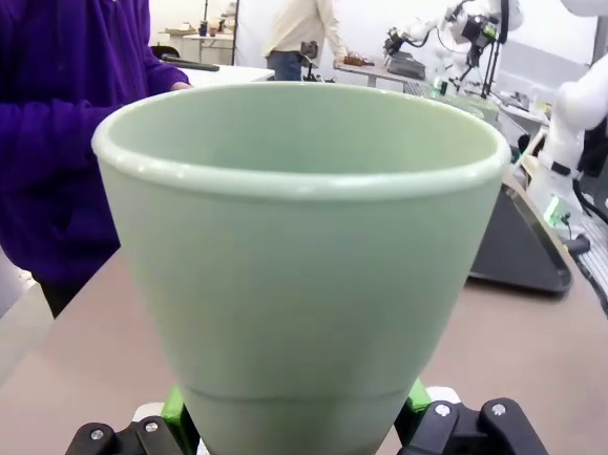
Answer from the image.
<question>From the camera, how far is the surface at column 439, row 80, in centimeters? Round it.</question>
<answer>Approximately 253 cm.</answer>
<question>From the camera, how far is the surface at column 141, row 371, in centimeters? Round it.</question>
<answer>Approximately 26 cm.</answer>
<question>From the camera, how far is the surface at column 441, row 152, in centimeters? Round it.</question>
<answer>Approximately 9 cm.</answer>
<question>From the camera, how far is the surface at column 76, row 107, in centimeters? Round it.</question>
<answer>Approximately 42 cm.</answer>
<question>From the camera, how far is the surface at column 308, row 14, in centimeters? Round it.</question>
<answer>Approximately 200 cm.</answer>
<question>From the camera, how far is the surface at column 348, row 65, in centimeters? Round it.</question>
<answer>Approximately 214 cm.</answer>
